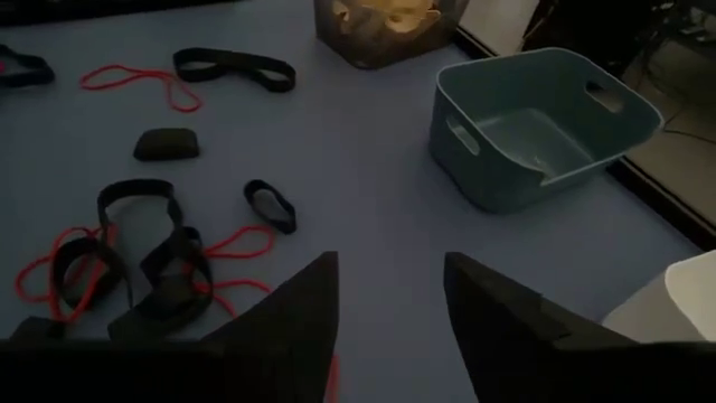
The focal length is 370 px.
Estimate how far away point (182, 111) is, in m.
0.382
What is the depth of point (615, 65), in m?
2.096
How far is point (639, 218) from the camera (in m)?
0.373
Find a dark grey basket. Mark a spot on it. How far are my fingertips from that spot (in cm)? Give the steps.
Where the fingertips would meet: pixel (397, 266), depth ≈ 10.9 cm
Dark grey basket: pixel (380, 50), depth ≈ 46.3 cm
Forward = object depth − fingertip depth = 46.3 − 10.9 = 35.4 cm
Right of the fingertips ≈ 1.3 cm
Down from the fingertips ≈ -21.3 cm
Total distance = √(forward² + right² + down²) = √(35.4² + 1.3² + (-21.3)²) = 41.3 cm
